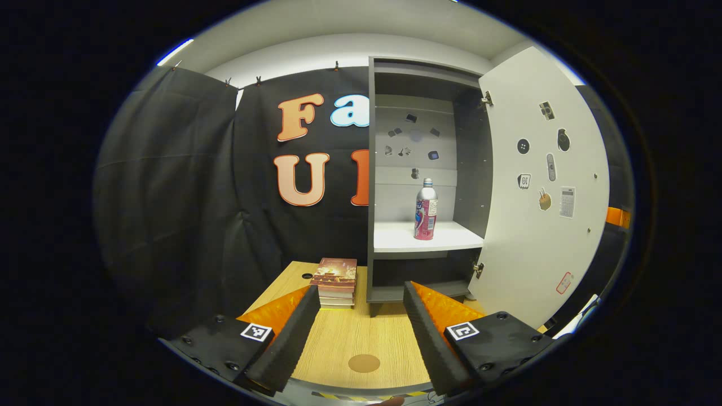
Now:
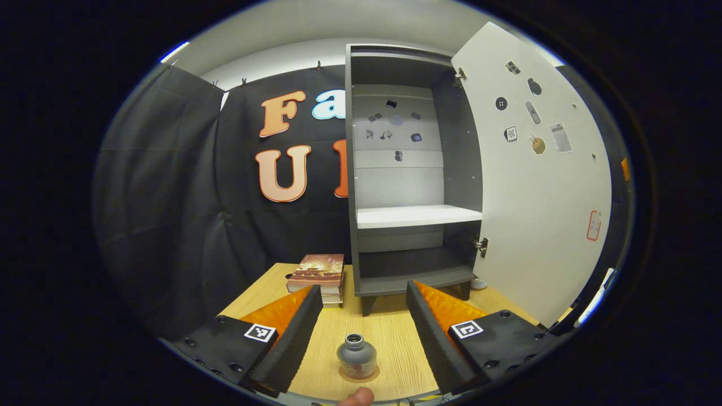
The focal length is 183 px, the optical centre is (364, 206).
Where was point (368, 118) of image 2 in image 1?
[388, 132]
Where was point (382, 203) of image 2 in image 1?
[397, 218]
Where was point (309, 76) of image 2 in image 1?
[327, 78]
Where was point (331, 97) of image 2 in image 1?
[350, 102]
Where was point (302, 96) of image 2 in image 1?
[320, 99]
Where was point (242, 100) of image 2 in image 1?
[258, 99]
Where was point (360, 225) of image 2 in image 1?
[375, 247]
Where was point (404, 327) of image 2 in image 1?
[404, 328]
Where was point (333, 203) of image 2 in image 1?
[349, 210]
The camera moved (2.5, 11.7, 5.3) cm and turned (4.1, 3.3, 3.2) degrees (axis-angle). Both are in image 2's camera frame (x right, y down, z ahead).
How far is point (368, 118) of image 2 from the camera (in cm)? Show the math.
Match in image 1: (388, 132)
Lens distortion: too large to triangulate
Estimated depth ≈ 69.3 cm
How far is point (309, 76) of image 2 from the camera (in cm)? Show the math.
Match in image 1: (327, 78)
Lens distortion: too large to triangulate
Estimated depth ≈ 84.0 cm
